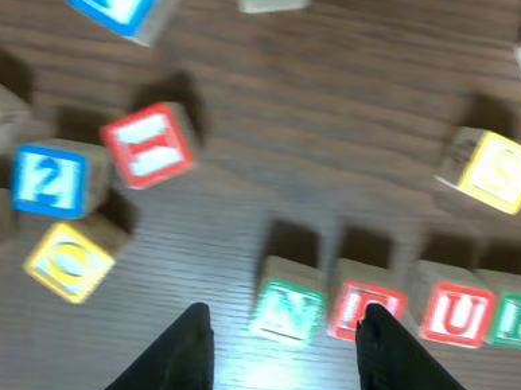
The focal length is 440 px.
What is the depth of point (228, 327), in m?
0.239
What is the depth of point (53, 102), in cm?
21.5
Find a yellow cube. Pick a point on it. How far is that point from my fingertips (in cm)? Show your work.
Where the fingertips would meet: pixel (276, 328), depth ≈ 9.5 cm
Yellow cube: pixel (492, 168), depth ≈ 19.8 cm
Forward = object depth - fingertip depth = 19.8 - 9.5 = 10.3 cm
Right of the fingertips ≈ 9.7 cm
Down from the fingertips ≈ -3.6 cm
Distance = √(forward² + right² + down²) = √(10.3² + 9.7² + (-3.6)²) = 14.6 cm
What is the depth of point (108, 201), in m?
0.225
